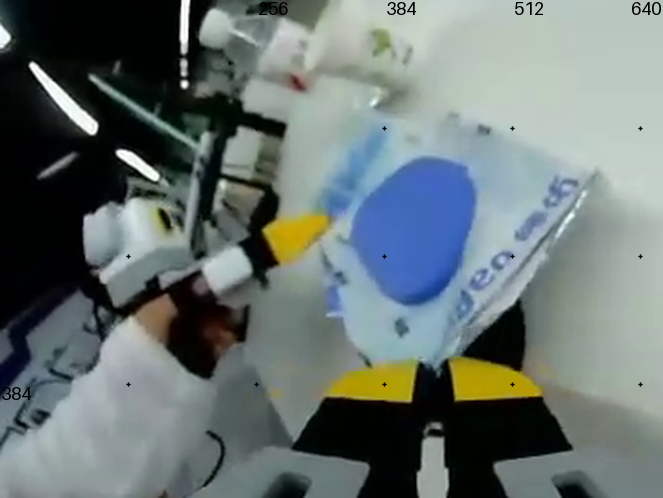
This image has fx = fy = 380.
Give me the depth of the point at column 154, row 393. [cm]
23.9
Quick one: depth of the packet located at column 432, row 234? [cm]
16.9
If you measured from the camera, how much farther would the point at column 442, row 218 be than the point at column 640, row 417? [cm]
7.6
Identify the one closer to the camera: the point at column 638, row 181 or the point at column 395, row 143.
point at column 638, row 181
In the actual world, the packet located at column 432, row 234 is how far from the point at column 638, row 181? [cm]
9.2
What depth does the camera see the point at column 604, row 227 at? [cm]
11.7
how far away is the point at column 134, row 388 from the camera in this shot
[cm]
23.3
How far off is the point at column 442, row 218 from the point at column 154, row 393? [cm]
22.7
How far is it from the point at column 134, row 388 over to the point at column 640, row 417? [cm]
28.2
